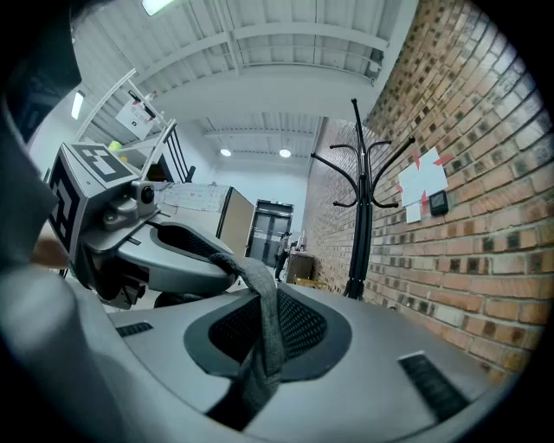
- more distant of the strap / the spot at pixel [213, 170]: the spot at pixel [213, 170]
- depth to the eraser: not in frame
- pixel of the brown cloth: not visible
- Euclidean distance the spot at pixel [283, 150] to the spot at pixel [241, 312]: 6.51 meters
